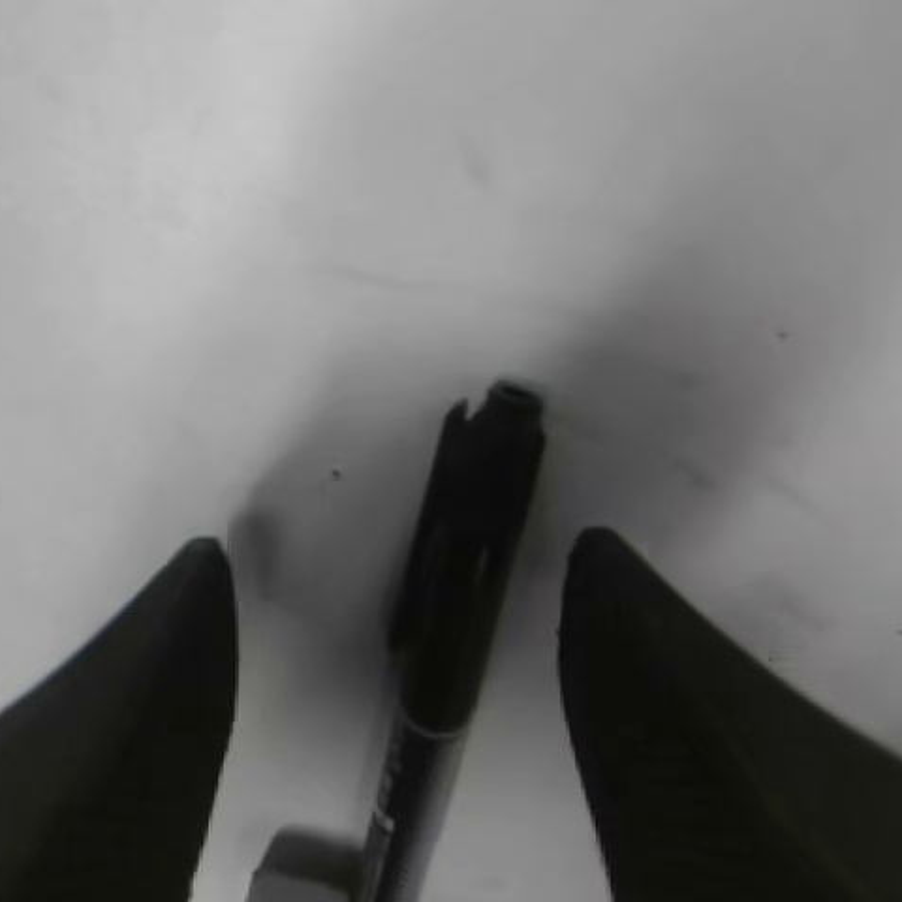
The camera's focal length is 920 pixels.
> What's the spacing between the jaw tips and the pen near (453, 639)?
roughly 8 mm
